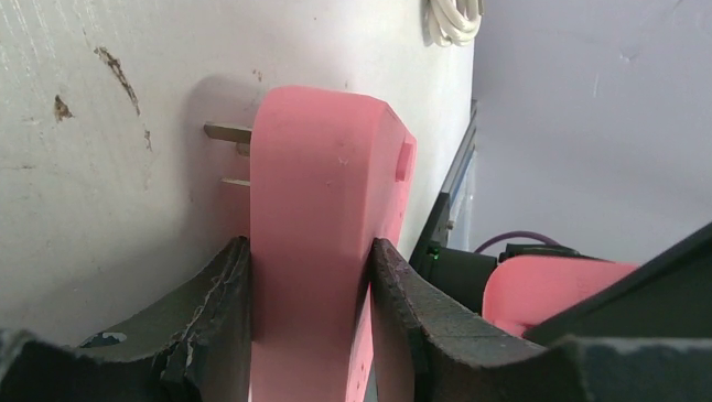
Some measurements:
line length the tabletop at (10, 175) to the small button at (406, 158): 111 millimetres
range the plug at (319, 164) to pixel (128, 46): 50 millimetres
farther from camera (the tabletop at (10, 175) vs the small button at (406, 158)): the small button
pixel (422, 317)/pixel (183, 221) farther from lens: pixel (183, 221)
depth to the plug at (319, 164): 114 millimetres
